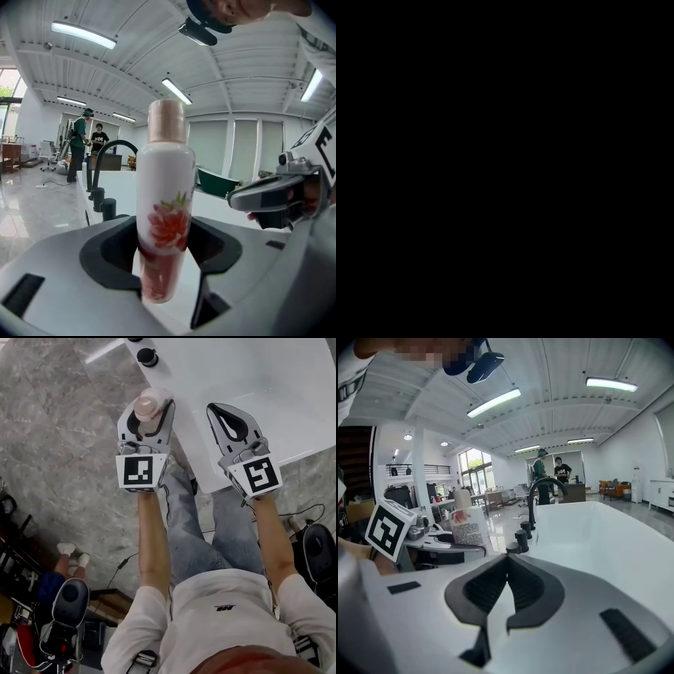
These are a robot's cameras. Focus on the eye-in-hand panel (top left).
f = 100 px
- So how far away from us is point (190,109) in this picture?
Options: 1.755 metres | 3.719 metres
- 3.719 metres
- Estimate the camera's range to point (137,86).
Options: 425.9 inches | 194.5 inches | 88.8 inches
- 88.8 inches
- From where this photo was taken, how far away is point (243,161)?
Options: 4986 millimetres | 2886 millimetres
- 2886 millimetres
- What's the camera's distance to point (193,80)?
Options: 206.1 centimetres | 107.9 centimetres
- 206.1 centimetres
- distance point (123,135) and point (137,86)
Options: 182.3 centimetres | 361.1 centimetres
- 361.1 centimetres
